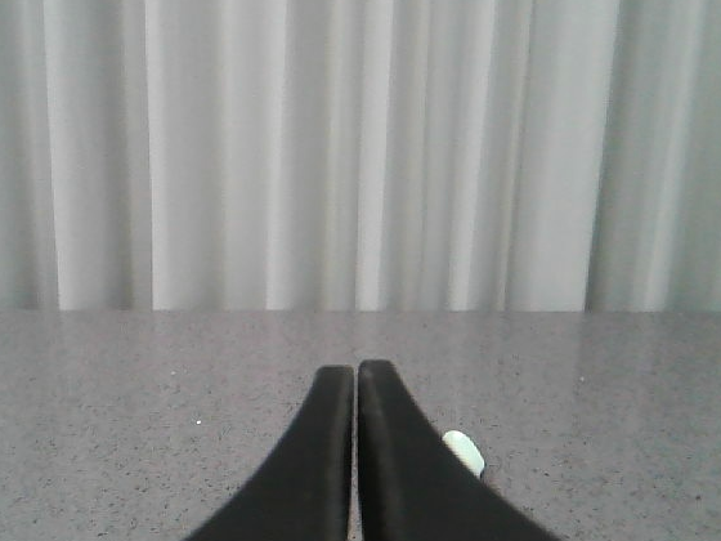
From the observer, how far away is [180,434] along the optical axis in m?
0.54

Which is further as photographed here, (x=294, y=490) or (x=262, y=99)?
(x=262, y=99)

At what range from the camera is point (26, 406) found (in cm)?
57.3

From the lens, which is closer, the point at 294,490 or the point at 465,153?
the point at 294,490

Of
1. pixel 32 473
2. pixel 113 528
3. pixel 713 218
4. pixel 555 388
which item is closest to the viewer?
pixel 113 528

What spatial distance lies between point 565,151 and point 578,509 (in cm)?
49.0

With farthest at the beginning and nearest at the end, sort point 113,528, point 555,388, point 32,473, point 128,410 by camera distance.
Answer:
1. point 555,388
2. point 128,410
3. point 32,473
4. point 113,528

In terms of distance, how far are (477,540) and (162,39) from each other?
0.77 m

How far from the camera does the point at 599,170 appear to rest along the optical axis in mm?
811

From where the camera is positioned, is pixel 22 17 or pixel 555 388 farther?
pixel 22 17

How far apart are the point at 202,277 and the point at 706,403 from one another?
1.944 feet

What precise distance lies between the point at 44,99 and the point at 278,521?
32.78 inches

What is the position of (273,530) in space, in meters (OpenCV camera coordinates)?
(-0.009, 0.027, 0.069)

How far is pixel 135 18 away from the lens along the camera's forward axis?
751 mm

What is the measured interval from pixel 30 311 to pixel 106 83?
29.8cm

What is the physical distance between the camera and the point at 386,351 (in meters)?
0.72

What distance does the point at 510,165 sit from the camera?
0.84m

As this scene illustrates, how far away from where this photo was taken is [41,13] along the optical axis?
0.73 meters

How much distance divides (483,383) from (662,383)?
0.18m

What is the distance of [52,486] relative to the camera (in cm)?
46.7

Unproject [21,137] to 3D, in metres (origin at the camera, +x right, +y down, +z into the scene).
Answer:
(-0.429, -0.169, 0.801)

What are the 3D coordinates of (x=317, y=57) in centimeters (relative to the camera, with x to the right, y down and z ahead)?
(-5.2, -26.0, 77.0)

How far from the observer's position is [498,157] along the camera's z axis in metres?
0.82
